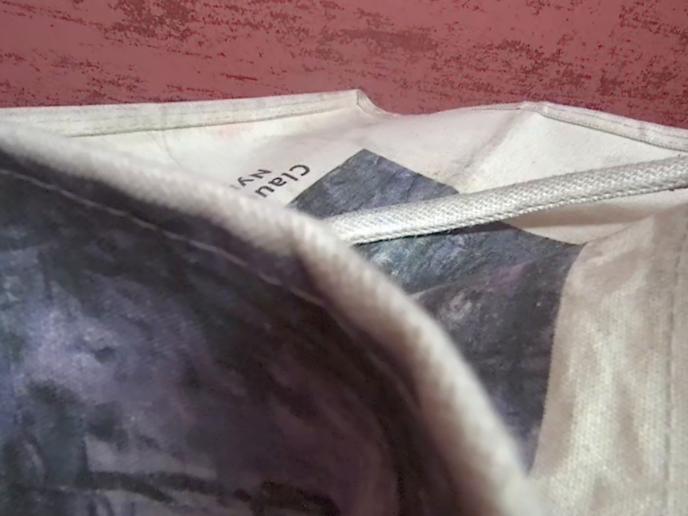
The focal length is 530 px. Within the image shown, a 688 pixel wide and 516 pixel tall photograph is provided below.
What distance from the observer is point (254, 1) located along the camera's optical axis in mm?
504

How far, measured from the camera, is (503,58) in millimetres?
613

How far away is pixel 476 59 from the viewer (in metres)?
0.60

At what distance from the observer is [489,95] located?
0.63 m

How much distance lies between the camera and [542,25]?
1.984ft

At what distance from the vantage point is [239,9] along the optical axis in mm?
504

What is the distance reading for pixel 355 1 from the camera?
53.0cm

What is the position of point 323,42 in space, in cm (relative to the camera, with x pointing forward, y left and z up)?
(54.3, 2.2, 19.8)

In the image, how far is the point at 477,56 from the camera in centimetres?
60.2

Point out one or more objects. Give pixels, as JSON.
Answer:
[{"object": "cloth", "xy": [143, 357]}]
